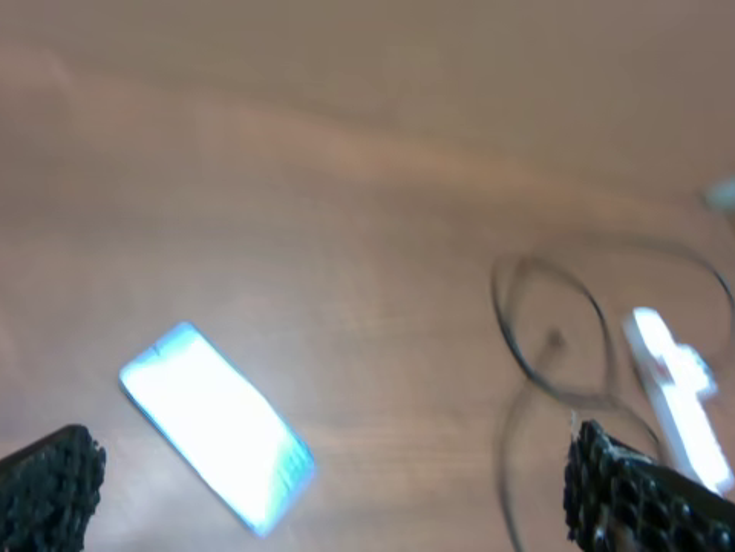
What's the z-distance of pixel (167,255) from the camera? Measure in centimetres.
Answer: Close to 44.9 centimetres.
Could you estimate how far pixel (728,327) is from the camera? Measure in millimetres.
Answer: That's 821 millimetres.
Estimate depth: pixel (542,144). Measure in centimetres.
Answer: Roughly 74.0 centimetres.
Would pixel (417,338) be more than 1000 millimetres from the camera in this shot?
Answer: No.
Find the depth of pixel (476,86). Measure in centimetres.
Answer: 61.7 centimetres.
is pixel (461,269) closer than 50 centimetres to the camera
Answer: No.
